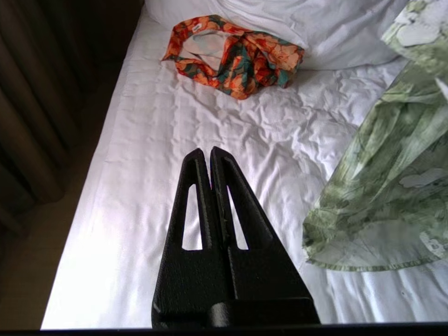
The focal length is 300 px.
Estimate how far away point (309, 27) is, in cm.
87.0
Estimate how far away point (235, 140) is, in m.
0.805
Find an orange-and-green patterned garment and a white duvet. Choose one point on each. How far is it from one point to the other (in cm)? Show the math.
Orange-and-green patterned garment: at (235, 59), depth ≈ 88.7 cm
White duvet: at (285, 129), depth ≈ 81.0 cm
Offset in the image plane ≈ 25.2 cm
Depth offset = 88.7 − 81.0 = 7.7 cm
Total distance = √(offset in the image plane² + depth offset²) = √(25.2² + 7.7²) = 26.4 cm
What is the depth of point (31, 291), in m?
1.188
